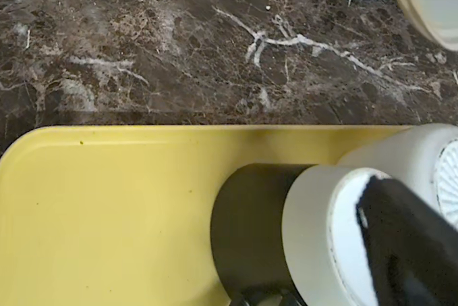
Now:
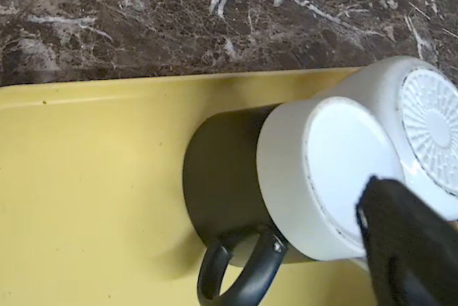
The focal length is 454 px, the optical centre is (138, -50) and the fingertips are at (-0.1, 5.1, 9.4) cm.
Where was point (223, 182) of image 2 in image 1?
[249, 239]
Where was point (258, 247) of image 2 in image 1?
out of view
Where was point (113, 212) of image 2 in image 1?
[141, 255]
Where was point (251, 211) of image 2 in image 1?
[274, 271]
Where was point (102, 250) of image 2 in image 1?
[129, 292]
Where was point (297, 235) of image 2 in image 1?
[319, 304]
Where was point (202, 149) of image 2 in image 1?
[230, 203]
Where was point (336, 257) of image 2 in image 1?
out of view
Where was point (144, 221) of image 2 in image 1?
[170, 267]
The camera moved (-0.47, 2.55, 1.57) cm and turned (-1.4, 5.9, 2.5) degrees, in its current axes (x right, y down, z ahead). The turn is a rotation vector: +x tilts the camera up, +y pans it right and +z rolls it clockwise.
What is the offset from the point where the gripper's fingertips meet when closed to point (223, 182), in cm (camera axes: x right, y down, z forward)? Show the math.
In image 1: (249, 239)
Lens distortion: small, but non-square pixels can throw off triangulation
Estimated depth ≈ 26.5 cm
Right of the camera ≈ 5.0 cm
Down from the camera ≈ 12.6 cm
From the fingertips = (right, down, depth) − fingertips = (5.0, 12.6, 26.5) − (-0.1, 5.1, 9.4) = (5.1, 7.5, 17.1) cm
Between the fingers? no
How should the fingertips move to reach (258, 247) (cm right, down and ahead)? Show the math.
In image 1: out of view, so can't triangulate
Estimated depth ≈ 23.1 cm
Right of the camera ≈ 6.1 cm
Down from the camera ≈ 14.1 cm
From the fingertips = (right, down, depth) − fingertips = (6.1, 14.1, 23.1) − (-0.1, 5.1, 9.4) = (6.2, 9.0, 13.7) cm
Between the fingers? no
